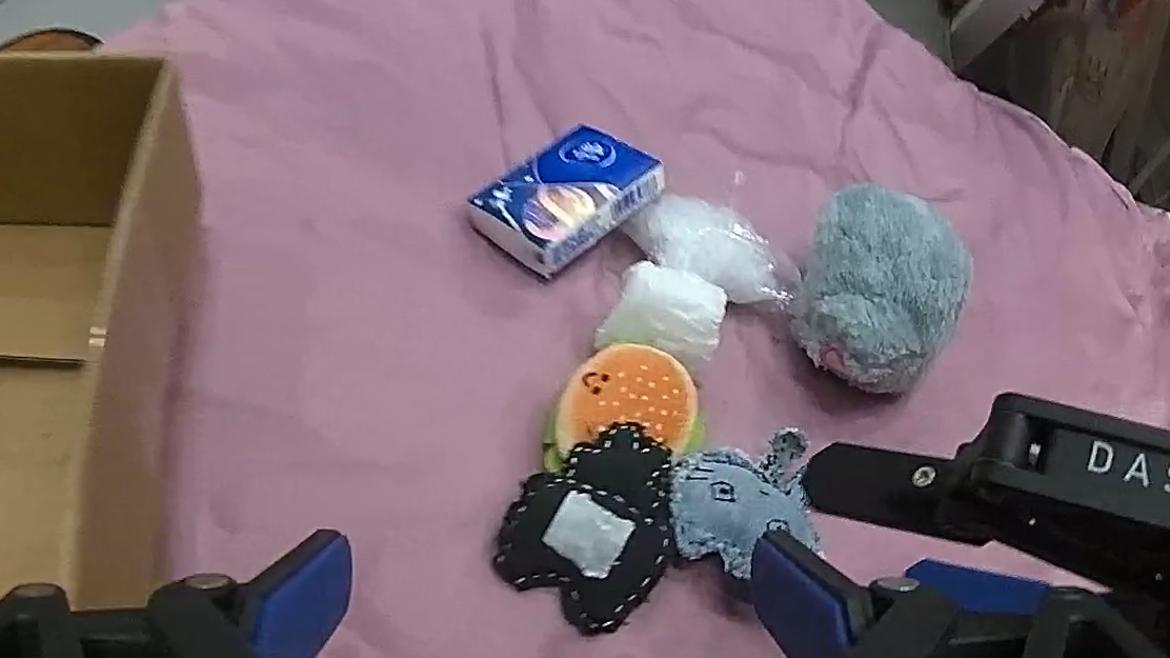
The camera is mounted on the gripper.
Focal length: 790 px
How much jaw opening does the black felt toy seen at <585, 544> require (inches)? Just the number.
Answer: 2.1
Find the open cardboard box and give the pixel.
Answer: <141, 307>
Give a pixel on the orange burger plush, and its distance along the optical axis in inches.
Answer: <630, 391>, 10.8 inches
